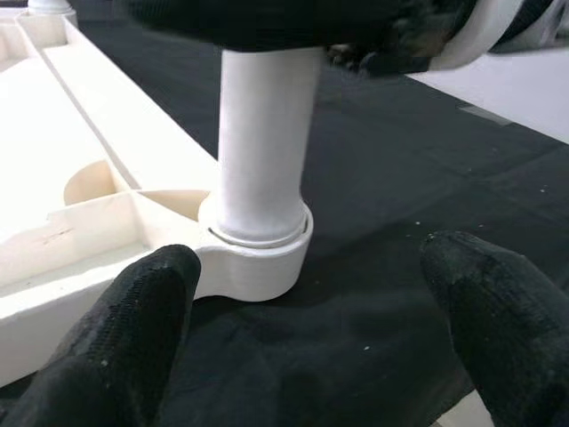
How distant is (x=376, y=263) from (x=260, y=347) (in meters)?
0.098

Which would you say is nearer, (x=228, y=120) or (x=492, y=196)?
(x=228, y=120)

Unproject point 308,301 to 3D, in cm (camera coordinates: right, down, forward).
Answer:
(1.1, 4.9, 20.7)

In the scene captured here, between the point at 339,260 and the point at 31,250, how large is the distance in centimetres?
16.9

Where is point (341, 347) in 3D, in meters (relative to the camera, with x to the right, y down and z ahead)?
(0.027, 0.069, 0.188)

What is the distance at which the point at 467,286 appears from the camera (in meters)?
0.078

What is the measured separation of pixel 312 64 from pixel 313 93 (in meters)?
0.014

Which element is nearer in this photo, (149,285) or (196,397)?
(149,285)

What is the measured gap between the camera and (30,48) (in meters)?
0.418

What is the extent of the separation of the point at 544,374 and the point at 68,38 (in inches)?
23.04

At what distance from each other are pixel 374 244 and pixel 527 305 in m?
0.190

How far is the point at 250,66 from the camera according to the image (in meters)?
0.121

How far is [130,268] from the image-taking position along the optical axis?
8.1cm

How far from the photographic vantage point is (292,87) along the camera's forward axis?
128 mm

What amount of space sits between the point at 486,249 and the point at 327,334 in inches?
4.96

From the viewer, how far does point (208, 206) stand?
177mm

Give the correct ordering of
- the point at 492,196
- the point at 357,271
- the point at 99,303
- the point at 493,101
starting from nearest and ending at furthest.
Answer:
the point at 99,303
the point at 357,271
the point at 492,196
the point at 493,101

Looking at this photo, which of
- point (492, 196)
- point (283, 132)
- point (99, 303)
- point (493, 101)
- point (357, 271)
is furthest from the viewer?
point (493, 101)

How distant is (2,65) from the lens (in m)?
0.394

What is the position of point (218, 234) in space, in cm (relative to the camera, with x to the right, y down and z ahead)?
(-3.3, 0.9, 17.0)

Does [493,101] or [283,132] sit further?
[493,101]

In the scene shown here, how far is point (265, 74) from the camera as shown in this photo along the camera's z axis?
0.123 m

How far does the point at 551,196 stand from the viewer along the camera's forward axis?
34.5 centimetres
